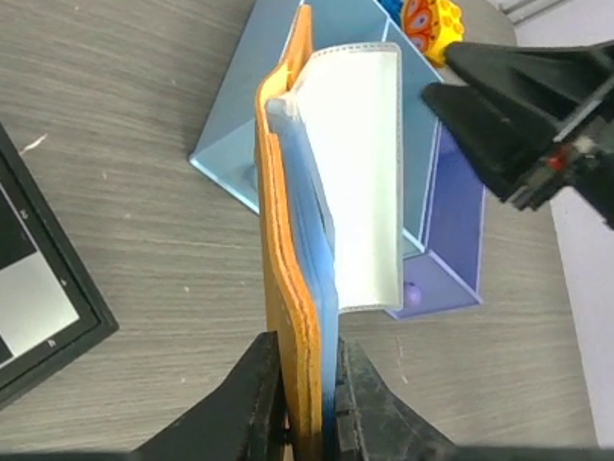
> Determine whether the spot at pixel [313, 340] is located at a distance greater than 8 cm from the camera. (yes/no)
yes
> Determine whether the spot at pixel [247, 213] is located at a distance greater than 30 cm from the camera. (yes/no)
yes
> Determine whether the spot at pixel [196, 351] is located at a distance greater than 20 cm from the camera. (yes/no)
yes
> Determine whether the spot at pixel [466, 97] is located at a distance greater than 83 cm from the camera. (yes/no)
no
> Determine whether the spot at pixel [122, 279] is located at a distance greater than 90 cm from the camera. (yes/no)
no
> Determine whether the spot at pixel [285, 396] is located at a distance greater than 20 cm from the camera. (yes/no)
no
